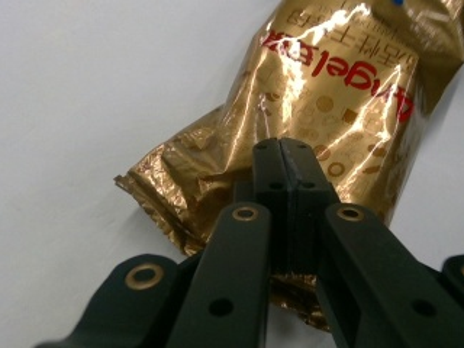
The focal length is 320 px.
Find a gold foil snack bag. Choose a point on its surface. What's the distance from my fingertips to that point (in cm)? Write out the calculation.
Where the fingertips would meet: pixel (286, 179), depth ≈ 11.2 cm
Gold foil snack bag: pixel (353, 63), depth ≈ 11.3 cm
Forward = object depth - fingertip depth = 11.3 - 11.2 = 0.1 cm
Right of the fingertips ≈ 2.4 cm
Down from the fingertips ≈ -4.2 cm
Straight-line distance = √(forward² + right² + down²) = √(0.1² + 2.4² + (-4.2)²) = 4.8 cm
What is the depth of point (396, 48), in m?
0.115
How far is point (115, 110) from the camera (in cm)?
15.0
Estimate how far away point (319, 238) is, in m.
0.077
